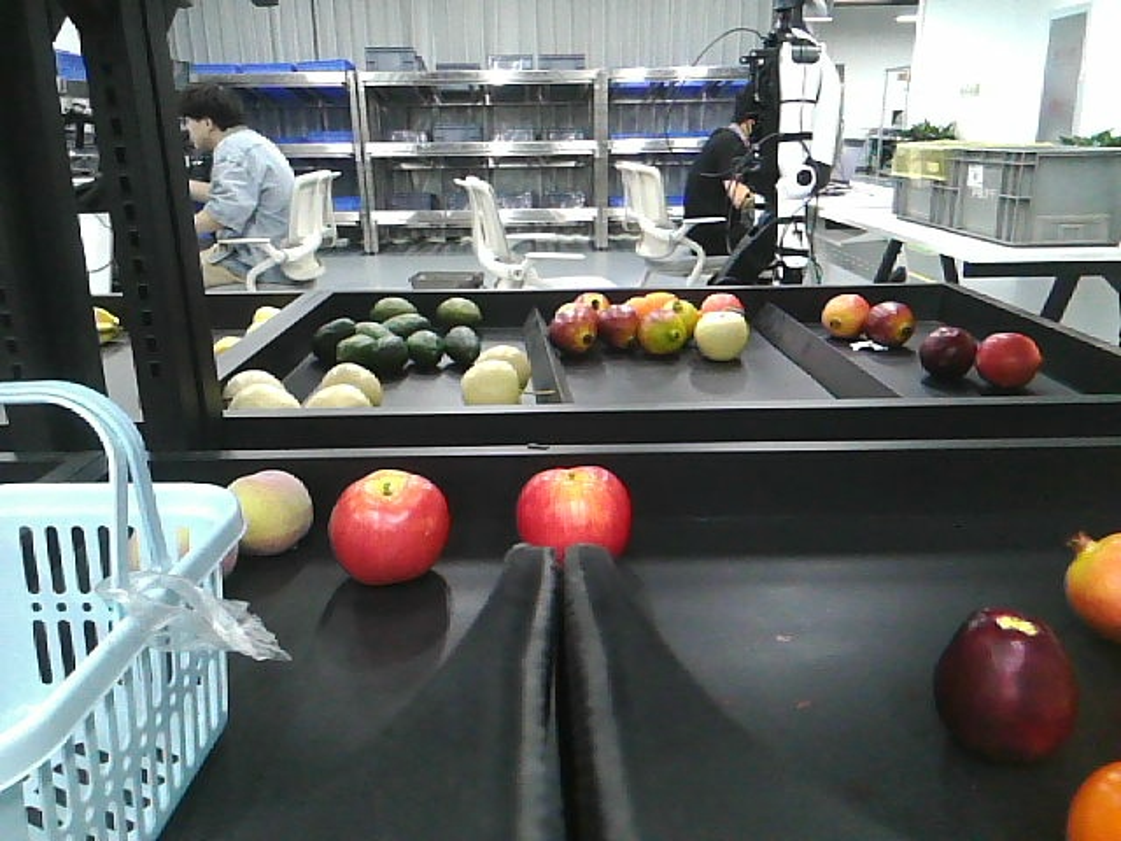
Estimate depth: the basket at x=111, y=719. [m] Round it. It's about 0.39 m away.
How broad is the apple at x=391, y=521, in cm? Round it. Probably around 10 cm.
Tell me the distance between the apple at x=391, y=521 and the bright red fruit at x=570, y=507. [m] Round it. Looks like 0.14 m.
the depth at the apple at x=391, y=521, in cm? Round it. Around 69 cm.
